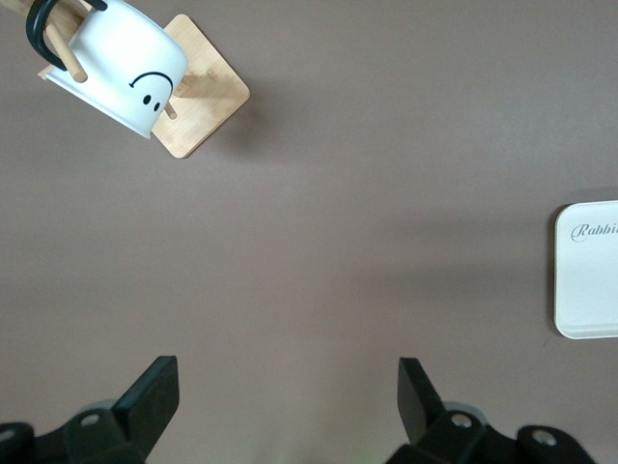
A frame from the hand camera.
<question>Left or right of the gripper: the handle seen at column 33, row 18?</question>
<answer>left</answer>
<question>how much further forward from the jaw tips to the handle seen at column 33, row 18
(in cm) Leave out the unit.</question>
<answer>13.2</answer>
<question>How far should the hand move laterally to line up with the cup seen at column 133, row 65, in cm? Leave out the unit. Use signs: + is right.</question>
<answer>-14.0</answer>
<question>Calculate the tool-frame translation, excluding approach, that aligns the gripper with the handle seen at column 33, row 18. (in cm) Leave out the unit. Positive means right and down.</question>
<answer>[-19.8, -21.3]</answer>
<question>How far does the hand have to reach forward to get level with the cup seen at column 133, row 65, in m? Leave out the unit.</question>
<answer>0.166</answer>
